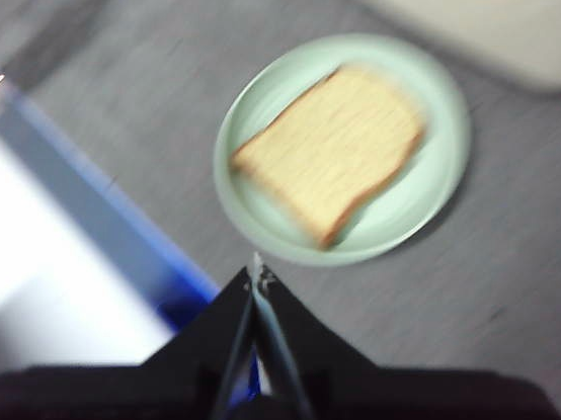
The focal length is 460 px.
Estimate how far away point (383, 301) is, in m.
0.35
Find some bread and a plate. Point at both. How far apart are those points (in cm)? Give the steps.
Bread: at (347, 135), depth ≈ 38.4 cm
Plate: at (428, 178), depth ≈ 37.0 cm
Difference across the image ≈ 7.3 cm
Depth difference = 38.4 - 37.0 = 1.4 cm
Straight-line distance = √(difference across the image² + depth difference²) = √(7.3² + 1.4²) = 7.4 cm
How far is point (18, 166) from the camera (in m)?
0.47
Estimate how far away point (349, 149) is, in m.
0.38
